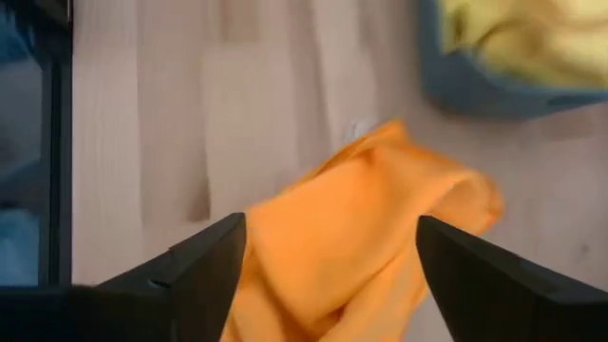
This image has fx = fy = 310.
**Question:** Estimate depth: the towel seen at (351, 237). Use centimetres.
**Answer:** Looks like 18.3 centimetres.

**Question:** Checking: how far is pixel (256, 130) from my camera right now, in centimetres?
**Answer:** 23.8 centimetres.

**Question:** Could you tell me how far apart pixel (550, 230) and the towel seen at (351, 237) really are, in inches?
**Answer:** About 7.4 inches.

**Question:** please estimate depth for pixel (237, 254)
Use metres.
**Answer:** It's 0.094 metres away.

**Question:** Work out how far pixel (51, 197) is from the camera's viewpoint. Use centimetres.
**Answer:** Depth: 21.3 centimetres.

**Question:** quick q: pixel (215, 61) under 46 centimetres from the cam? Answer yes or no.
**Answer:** yes

